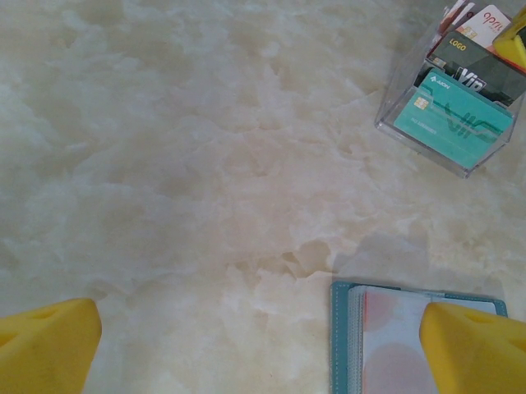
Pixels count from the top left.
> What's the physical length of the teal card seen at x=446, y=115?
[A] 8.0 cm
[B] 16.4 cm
[A]
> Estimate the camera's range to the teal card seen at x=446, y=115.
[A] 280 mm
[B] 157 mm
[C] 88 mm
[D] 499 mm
[A]
